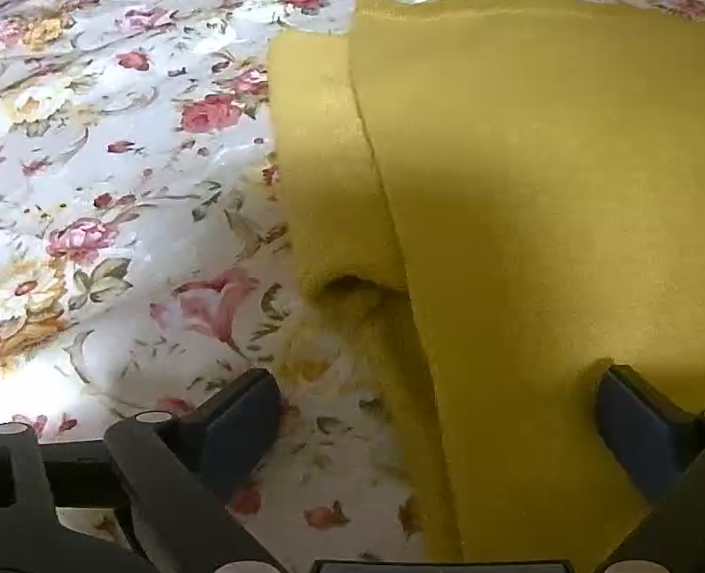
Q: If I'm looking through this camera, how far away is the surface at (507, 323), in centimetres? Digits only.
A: 14.9
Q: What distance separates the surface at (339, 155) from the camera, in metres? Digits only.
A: 0.191
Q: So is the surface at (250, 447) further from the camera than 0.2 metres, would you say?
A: no
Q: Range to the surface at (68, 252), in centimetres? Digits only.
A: 19.0
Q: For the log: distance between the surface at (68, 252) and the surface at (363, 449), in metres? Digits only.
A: 0.111
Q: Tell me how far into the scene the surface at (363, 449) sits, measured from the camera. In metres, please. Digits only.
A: 0.139
